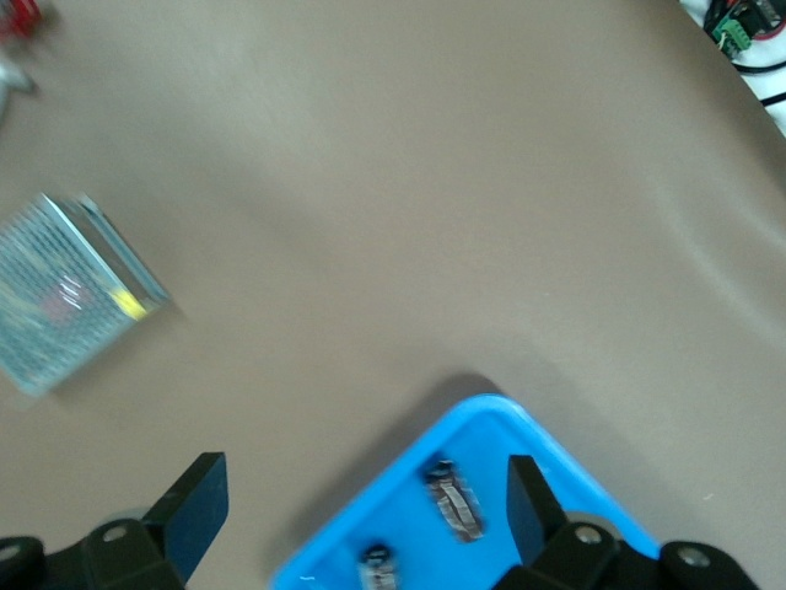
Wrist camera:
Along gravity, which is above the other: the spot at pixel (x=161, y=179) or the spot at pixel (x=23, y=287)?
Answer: The spot at pixel (x=23, y=287)
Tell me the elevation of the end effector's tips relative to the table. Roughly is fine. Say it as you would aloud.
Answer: Twenty-two centimetres
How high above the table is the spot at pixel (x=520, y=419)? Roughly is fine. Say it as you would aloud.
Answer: Three centimetres
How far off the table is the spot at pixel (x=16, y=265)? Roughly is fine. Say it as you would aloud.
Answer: Four centimetres
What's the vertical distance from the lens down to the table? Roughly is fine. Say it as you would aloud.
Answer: Thirty-eight centimetres
